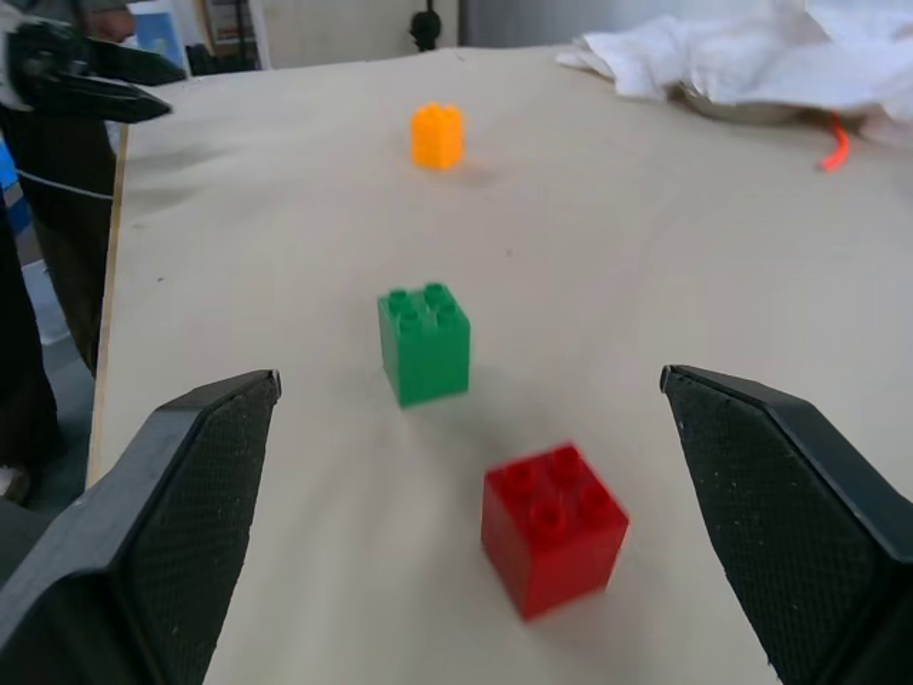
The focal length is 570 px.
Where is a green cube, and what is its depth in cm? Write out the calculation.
Location: (424, 344)
Opposite edges: (417, 288), (435, 398)
Apparent size = sqrt((435 - 417)^2 + (398 - 288)^2) = 111 px
Actual size: about 4.6 cm
Distance from the camera = focal length * actual size / apparent size = 570 * 4.6 / 111 = 23.6 cm
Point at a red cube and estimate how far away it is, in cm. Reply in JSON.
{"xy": [555, 527], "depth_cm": 14.3}
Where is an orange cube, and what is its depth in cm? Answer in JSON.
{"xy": [438, 136], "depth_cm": 42.3}
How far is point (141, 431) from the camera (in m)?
0.070
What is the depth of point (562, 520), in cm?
14.4
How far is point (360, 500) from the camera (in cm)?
19.3
